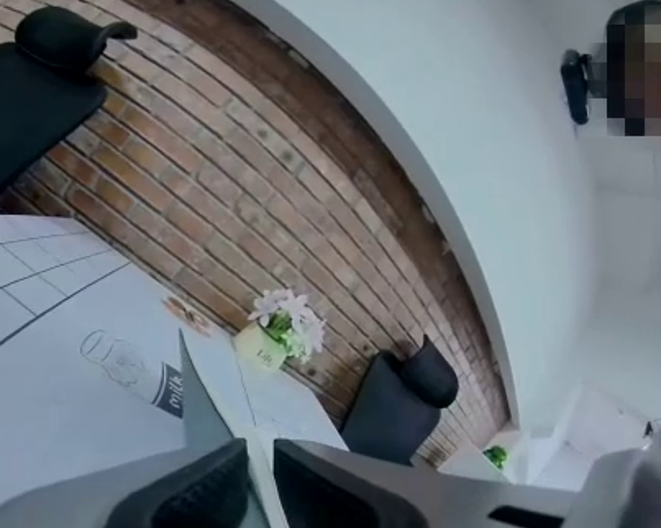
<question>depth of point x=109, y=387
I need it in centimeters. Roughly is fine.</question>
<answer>14</answer>
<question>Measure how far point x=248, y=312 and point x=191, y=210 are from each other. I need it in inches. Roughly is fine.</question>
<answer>12</answer>
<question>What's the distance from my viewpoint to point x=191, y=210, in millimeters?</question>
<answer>540</answer>
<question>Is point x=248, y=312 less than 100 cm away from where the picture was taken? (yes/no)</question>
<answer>Yes</answer>
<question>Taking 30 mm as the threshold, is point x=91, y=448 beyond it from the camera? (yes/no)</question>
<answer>Yes</answer>
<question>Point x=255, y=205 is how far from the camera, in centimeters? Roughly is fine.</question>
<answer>62</answer>
